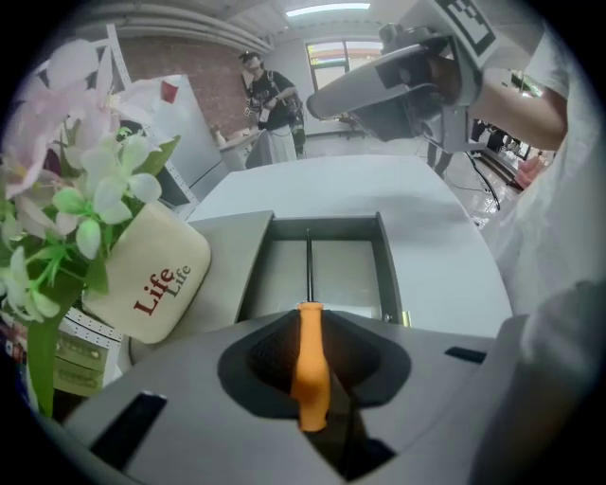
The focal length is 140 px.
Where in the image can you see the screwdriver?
[310, 365]

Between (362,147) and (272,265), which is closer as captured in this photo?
(272,265)

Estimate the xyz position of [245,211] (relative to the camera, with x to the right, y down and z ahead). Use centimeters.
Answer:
(-11.4, -5.9, 26.1)

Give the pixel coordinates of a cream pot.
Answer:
(152, 276)

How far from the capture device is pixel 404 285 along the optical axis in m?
0.124

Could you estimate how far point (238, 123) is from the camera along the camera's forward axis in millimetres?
1903

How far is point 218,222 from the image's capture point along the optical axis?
6.74 inches

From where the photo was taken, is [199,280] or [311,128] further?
[311,128]

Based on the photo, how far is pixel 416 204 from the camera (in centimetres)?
19.1

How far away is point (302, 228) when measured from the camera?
6.70 inches

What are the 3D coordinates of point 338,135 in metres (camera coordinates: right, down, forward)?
(0.849, -2.674, 3.058)

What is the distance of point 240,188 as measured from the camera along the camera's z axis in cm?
33.9

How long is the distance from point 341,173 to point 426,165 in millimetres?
229

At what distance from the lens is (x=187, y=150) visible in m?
0.759

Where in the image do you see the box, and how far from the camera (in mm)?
(228, 251), 133 mm

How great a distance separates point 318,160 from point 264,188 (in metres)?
0.169

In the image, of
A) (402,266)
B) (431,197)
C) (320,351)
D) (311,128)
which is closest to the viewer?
(320,351)

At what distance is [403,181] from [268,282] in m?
0.296

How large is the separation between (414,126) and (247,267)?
0.754 ft

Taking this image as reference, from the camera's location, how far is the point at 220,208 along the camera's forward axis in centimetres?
29.3
